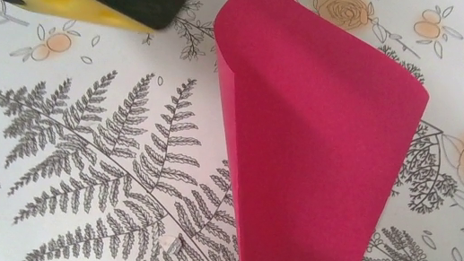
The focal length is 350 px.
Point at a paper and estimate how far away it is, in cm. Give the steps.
Location: (316, 101)
Edge pixels: (224, 111), (394, 180)
Size in the image = sqrt((394 - 224)^2 + (180 - 111)^2) = 183 px
Real size ≈ 7.6 cm
Depth = focal length * real size / size in the image = 350 * 7.6 / 183 = 14.5 cm
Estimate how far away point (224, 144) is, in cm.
14.7
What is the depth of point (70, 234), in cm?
13.1
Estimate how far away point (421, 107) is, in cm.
15.4
